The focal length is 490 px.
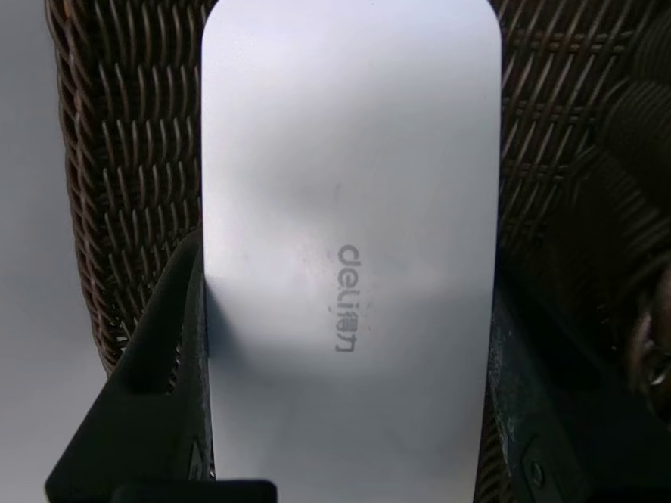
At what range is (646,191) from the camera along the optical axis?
0.11 metres

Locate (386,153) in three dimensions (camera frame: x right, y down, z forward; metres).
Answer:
(0.011, -0.021, 0.106)

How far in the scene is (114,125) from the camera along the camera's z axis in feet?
0.58

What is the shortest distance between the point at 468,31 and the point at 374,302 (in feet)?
0.20

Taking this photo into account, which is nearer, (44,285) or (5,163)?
(5,163)

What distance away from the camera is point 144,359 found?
0.286 feet

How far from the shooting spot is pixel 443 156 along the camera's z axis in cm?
10.6

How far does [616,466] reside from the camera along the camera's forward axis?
7.3 centimetres

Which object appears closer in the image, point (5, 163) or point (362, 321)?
point (362, 321)

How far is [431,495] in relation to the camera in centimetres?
11.9

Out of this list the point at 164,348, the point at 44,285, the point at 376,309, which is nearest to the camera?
the point at 164,348

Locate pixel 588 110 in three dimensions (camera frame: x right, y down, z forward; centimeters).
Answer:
(8.0, -4.5, 16.0)

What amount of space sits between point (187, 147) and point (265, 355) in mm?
123

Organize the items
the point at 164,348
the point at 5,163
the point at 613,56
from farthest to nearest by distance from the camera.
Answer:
the point at 5,163
the point at 613,56
the point at 164,348

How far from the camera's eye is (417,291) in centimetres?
11.1

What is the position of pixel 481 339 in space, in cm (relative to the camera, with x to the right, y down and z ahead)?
(3.3, 2.0, 11.3)

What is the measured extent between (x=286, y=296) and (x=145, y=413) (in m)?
0.04

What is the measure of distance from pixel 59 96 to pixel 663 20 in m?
0.19

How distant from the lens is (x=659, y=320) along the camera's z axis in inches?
3.36

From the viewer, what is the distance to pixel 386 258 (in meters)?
0.11

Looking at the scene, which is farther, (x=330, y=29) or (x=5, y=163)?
(x=5, y=163)

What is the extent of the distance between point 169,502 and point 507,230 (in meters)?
0.16

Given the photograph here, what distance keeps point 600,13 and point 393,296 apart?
0.365 feet
